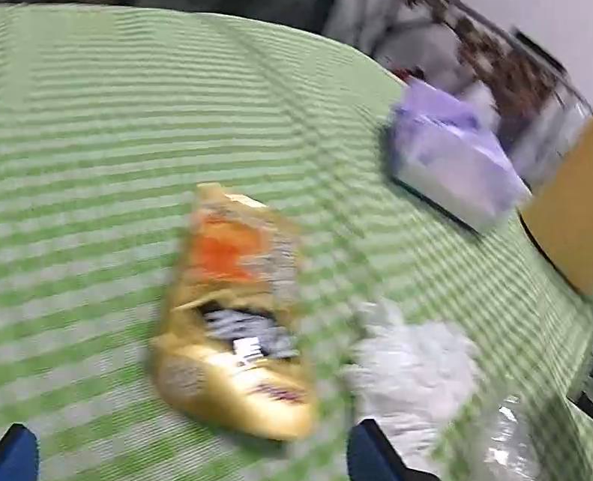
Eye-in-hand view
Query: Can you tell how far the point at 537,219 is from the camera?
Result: 45.6 cm
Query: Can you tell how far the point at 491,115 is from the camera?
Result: 36.0 cm
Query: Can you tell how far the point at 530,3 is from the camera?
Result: 207.0 cm
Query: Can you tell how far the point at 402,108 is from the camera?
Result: 40.8 cm
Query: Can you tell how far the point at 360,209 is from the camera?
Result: 29.6 cm
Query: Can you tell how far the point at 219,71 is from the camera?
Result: 36.6 cm
